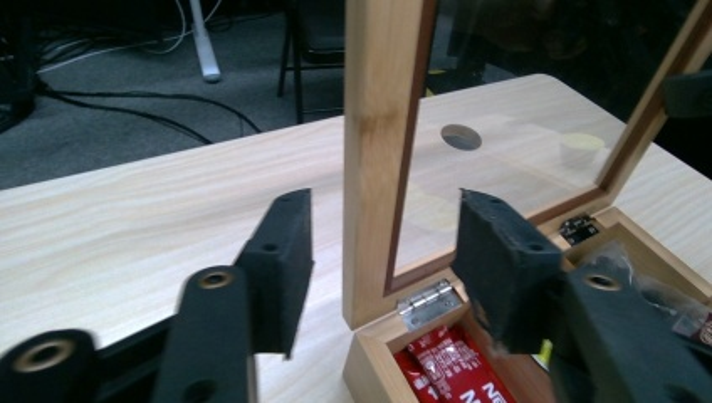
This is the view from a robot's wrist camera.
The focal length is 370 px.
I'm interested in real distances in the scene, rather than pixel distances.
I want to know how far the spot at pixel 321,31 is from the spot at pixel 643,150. That's roughly 97.8 cm.
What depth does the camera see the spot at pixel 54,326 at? It's roughly 24.5 cm from the lens.
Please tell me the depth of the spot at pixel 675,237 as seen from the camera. 36.8 cm from the camera.
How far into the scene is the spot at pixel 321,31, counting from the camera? Roughly 105.6 cm from the viewpoint.
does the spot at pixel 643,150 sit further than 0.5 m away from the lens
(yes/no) No.
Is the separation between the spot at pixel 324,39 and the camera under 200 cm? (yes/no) Yes.
